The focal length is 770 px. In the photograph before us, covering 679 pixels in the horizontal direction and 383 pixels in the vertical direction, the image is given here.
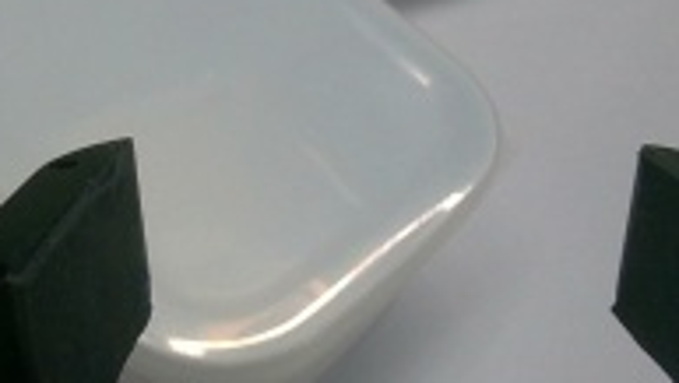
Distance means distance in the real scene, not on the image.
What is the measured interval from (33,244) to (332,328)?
0.089 meters

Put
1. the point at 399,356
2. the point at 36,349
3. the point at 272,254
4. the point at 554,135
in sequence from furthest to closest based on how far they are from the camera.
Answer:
the point at 554,135, the point at 399,356, the point at 272,254, the point at 36,349

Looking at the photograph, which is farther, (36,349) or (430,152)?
(430,152)

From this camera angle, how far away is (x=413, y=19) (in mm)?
302

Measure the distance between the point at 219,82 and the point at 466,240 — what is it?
0.330 ft

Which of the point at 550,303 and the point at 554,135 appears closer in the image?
the point at 550,303

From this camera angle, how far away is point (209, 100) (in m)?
0.180

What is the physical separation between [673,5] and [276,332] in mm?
286

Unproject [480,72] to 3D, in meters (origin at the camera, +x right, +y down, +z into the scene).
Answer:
(0.054, -0.045, 0.293)

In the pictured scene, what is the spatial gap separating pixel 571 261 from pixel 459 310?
0.155 ft

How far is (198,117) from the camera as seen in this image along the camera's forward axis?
17.7 centimetres

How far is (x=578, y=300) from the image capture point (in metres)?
0.241

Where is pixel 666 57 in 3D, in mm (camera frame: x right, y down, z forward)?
(140, -57, 328)

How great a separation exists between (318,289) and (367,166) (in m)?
0.035

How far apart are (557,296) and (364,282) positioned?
10.2 cm

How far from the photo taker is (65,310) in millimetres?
78

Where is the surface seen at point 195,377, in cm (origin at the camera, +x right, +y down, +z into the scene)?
(-2.8, 3.6, 14.7)

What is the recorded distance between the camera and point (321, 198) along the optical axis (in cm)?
17.1

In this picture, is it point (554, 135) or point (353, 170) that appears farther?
point (554, 135)

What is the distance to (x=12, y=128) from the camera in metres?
0.160

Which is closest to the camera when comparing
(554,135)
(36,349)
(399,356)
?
(36,349)

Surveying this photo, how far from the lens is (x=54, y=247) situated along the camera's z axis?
0.251 ft

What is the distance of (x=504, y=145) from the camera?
0.273 metres
